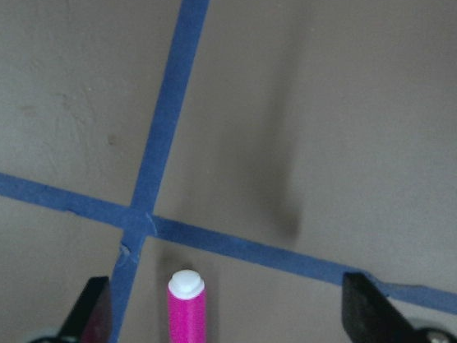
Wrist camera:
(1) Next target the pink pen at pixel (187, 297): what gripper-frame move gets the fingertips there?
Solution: left by 1.5 cm, then down by 0.7 cm, then forward by 0.1 cm
